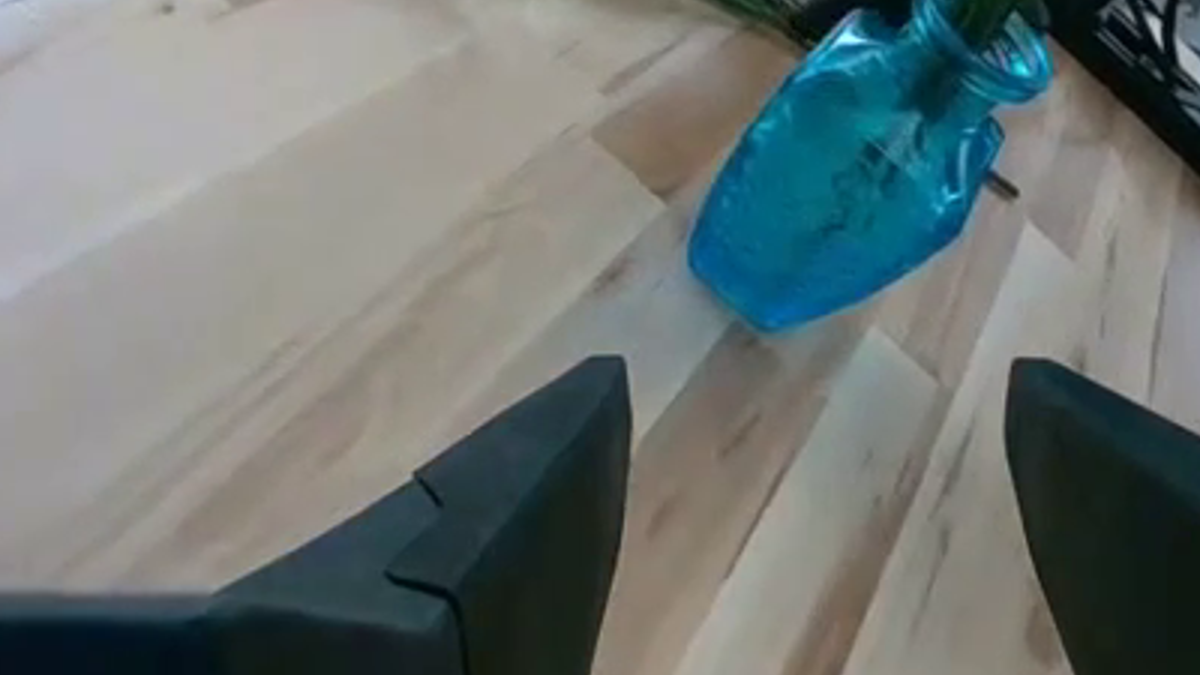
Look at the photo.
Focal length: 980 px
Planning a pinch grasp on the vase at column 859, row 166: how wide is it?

Roughly 2.7 inches.

